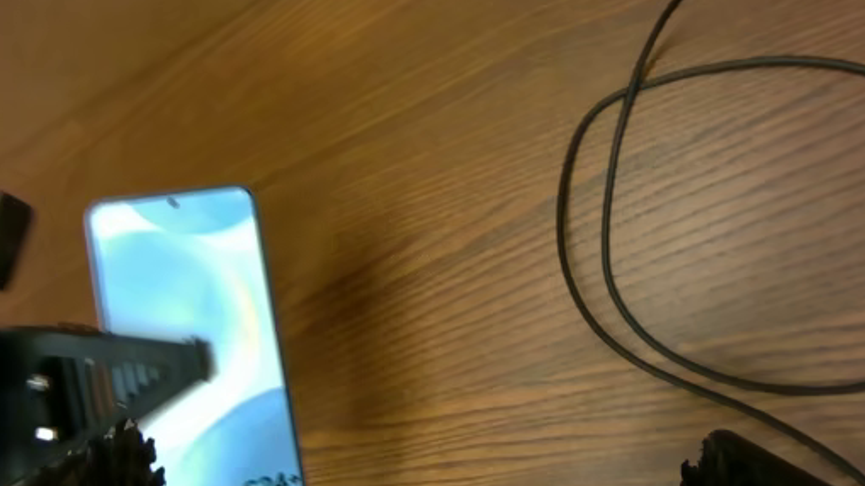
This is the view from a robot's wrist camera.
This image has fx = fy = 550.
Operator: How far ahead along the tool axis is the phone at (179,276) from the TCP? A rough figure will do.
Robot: 15cm
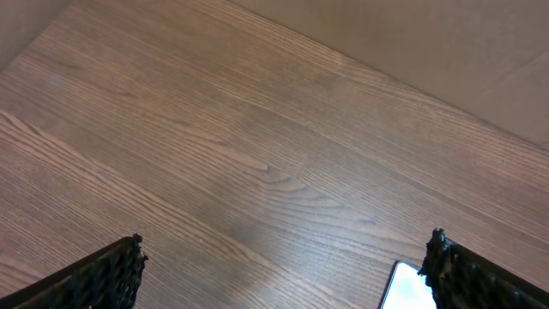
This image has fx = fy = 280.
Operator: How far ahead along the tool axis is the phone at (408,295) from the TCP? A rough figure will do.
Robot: 19cm
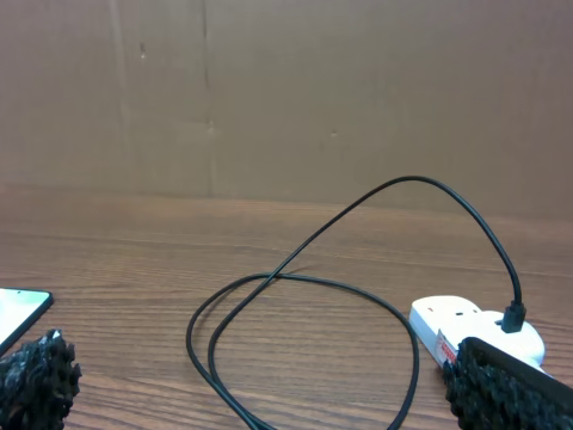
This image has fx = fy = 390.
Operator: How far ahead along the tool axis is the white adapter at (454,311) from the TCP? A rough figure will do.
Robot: 21cm
